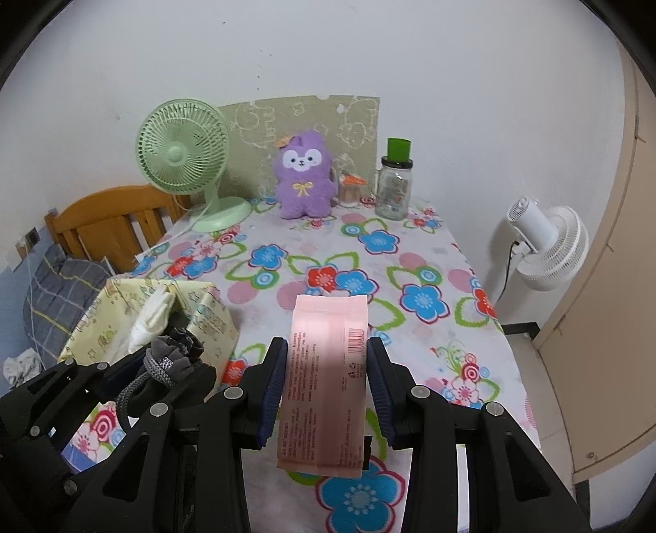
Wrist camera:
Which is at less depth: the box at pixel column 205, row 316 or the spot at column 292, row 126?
the box at pixel column 205, row 316
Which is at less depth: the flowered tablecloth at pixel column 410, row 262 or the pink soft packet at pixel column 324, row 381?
the pink soft packet
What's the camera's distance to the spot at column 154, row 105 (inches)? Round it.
18 in
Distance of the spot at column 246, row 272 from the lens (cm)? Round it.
43 cm
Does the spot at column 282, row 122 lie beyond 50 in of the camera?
no
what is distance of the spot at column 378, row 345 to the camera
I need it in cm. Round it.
11 cm
